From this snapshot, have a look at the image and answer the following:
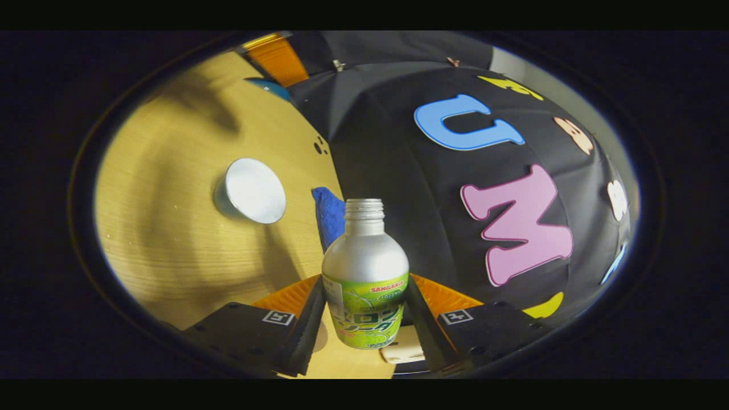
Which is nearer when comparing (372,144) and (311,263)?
(311,263)

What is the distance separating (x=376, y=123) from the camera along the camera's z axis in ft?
1.663

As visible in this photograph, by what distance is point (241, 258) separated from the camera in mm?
146

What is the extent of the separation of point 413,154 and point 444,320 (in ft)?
1.627

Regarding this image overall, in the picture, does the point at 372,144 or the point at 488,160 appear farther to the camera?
the point at 372,144

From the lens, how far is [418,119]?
435 mm

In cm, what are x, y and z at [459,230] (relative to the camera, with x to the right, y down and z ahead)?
(25.1, 3.7, 40.7)

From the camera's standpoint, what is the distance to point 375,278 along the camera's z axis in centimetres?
10.4

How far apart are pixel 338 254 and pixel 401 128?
0.527 meters

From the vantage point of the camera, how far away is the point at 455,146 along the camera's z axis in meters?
0.411

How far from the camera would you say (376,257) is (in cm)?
11.0

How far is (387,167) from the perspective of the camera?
0.497m

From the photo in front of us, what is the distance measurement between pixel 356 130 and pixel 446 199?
406 millimetres

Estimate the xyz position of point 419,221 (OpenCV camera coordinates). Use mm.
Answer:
(147, 8, 451)

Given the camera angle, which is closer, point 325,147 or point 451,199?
point 451,199

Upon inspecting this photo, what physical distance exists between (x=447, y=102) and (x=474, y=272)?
0.618 m

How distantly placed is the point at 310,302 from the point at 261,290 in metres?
0.106

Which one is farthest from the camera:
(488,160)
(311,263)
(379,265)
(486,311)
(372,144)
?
(372,144)

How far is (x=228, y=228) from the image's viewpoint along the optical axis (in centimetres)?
14.0

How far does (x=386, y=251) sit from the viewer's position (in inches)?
4.50

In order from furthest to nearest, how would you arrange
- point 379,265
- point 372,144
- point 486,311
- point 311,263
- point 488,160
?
point 372,144 → point 488,160 → point 311,263 → point 379,265 → point 486,311

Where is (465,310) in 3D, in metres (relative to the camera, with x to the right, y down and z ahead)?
(0.057, 0.059, 0.070)

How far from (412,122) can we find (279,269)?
0.578 meters
